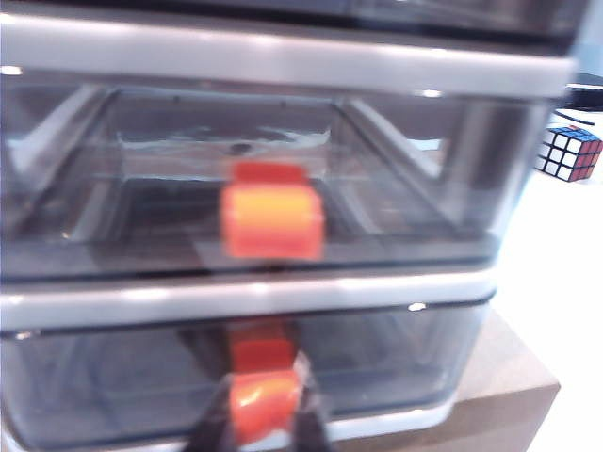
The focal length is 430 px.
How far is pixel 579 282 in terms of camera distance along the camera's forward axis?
389 mm

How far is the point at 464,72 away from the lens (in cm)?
8.4

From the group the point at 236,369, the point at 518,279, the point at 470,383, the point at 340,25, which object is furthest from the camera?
the point at 518,279

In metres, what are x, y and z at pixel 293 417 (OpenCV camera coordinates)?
(-0.003, 0.037, 0.084)

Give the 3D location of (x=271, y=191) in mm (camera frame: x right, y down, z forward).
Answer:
(-8, -7, 90)

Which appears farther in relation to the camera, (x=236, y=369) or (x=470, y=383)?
(x=470, y=383)

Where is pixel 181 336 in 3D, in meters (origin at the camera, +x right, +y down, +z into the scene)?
(-0.031, 0.026, 0.103)

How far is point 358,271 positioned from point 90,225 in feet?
0.20

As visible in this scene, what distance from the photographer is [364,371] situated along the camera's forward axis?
12.3 centimetres

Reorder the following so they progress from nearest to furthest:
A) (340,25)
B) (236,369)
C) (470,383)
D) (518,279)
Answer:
(340,25), (236,369), (470,383), (518,279)

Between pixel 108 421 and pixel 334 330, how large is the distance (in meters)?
0.06

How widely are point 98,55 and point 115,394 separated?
0.08 meters

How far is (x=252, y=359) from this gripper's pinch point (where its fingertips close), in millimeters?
11

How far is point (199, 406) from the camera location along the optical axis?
115 mm

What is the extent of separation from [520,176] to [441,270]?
0.03m

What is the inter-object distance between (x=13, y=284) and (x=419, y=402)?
0.11m

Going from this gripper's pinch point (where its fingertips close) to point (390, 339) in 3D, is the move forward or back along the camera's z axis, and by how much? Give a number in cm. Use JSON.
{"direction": "forward", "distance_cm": 2.6}

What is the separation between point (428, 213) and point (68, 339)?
9.0cm

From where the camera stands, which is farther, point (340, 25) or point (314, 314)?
point (314, 314)

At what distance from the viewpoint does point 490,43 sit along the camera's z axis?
8.6 cm

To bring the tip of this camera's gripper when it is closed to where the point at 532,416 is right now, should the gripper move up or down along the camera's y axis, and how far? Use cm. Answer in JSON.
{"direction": "down", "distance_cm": 3.0}

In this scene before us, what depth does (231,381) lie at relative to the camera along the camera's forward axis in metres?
0.09

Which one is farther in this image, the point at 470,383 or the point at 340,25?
the point at 470,383

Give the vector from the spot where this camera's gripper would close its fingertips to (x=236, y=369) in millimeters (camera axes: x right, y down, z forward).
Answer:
(-8, -4, 7)

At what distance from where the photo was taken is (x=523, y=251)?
1.406ft

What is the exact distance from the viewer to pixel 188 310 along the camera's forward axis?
0.318 feet

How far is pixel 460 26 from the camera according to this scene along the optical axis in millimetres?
83
